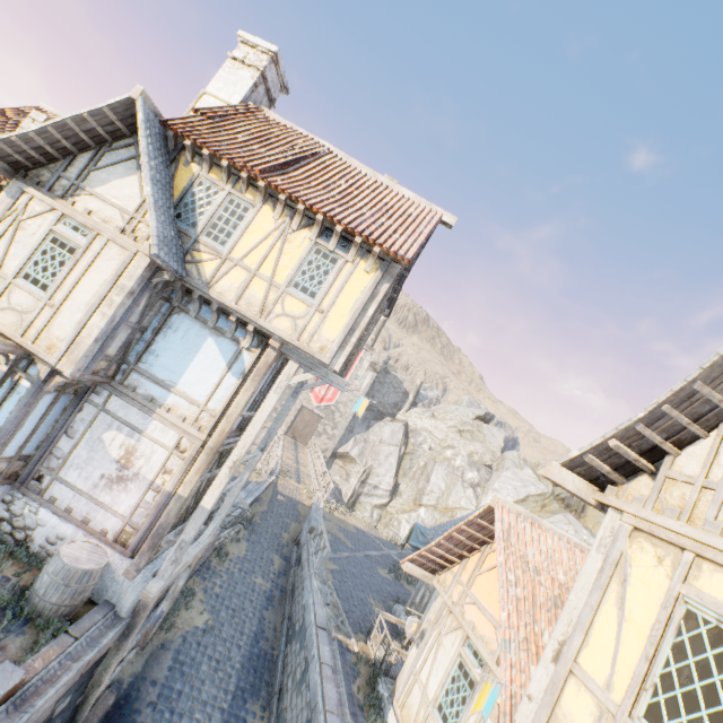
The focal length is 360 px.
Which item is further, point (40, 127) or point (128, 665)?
point (128, 665)

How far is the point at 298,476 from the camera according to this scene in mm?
27609

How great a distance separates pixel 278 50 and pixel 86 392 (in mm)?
11366

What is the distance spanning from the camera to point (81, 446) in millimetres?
8453

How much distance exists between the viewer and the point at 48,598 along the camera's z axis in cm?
679

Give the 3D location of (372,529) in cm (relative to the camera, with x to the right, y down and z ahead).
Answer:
(76, 1182, 2547)

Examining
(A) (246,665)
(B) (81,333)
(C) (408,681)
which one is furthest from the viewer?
(A) (246,665)

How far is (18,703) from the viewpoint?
5.46 m

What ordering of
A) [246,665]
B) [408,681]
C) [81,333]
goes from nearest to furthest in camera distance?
1. [81,333]
2. [408,681]
3. [246,665]

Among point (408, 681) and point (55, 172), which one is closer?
point (55, 172)

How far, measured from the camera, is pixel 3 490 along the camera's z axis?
26.3ft

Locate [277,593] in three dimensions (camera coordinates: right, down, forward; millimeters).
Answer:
(-3501, 9658, 15039)

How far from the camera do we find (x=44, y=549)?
795cm

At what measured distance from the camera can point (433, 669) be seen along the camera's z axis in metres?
8.84

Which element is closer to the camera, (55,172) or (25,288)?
(25,288)

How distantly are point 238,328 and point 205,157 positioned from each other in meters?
4.10

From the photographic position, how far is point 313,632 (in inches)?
432

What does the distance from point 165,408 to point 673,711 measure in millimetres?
9468

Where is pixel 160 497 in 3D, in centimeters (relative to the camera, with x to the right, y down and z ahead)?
(-463, 314, 834)

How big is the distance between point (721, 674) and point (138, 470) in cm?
993

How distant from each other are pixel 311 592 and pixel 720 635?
40.7ft

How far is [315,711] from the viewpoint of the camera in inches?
335

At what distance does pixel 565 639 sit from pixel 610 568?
1.09 meters
